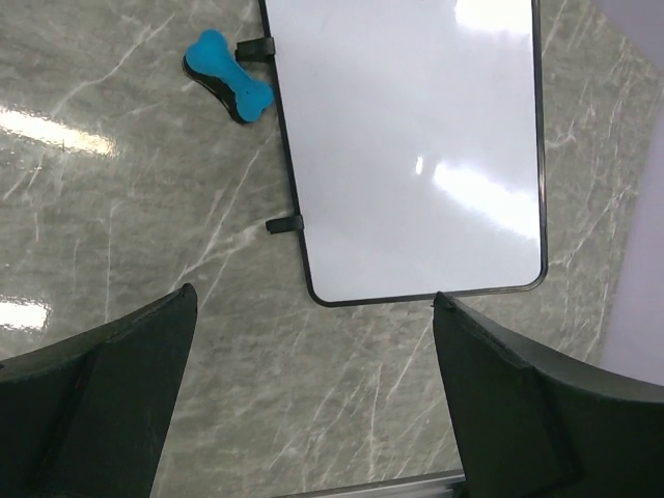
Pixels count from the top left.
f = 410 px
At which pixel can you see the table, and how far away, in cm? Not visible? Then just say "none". (239, 363), 38cm
